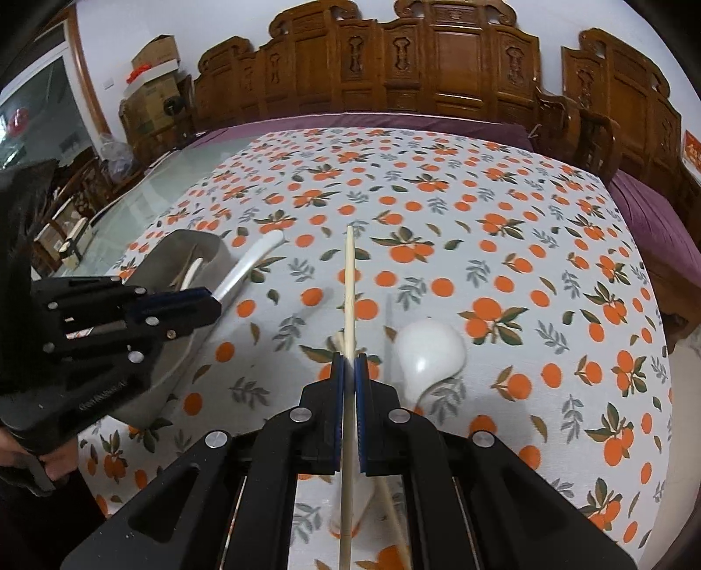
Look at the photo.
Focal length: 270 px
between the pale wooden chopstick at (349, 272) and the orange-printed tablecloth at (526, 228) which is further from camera the orange-printed tablecloth
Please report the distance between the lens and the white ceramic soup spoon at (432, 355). ~7.0 inches
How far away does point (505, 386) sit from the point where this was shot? ~6.6 inches
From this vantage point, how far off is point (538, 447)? ~5.2 inches
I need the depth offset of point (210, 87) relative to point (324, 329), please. ~40.4 inches
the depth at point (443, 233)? ~10.9 inches
